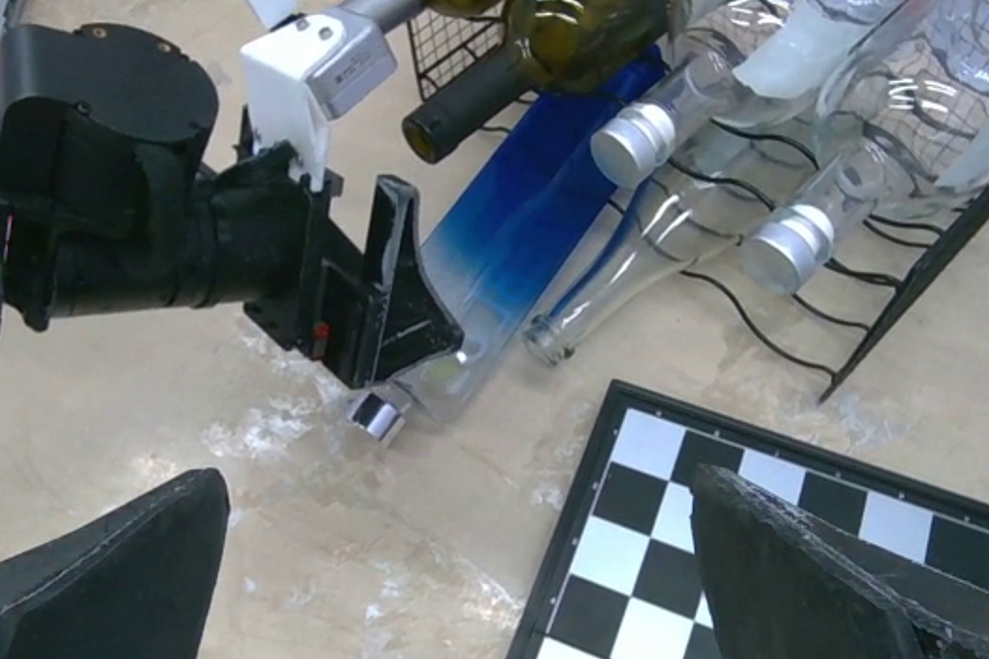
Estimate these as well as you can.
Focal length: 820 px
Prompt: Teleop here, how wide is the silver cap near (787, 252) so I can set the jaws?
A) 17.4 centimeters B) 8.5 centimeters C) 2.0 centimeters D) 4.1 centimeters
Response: D) 4.1 centimeters

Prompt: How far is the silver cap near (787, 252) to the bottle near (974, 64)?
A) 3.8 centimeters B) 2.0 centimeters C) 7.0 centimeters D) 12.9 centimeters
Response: D) 12.9 centimeters

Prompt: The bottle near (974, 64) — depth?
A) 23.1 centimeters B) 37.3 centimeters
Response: B) 37.3 centimeters

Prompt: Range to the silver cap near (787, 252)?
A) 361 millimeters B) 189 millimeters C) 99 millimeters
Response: A) 361 millimeters

